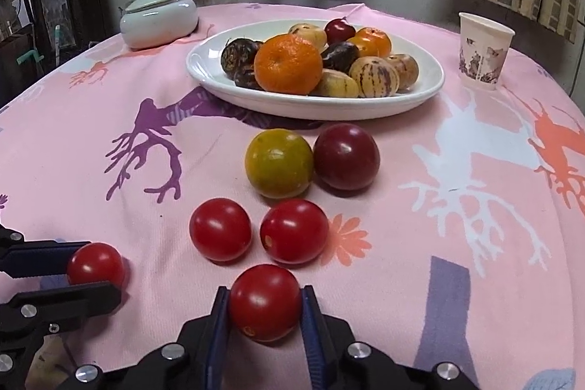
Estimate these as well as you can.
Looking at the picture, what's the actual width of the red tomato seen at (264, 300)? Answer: 2.8 cm.
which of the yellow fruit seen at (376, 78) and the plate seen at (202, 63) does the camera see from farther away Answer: The plate.
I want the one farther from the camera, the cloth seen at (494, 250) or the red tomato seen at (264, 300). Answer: The cloth.
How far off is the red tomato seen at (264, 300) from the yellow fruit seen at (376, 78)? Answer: 19.0 cm.
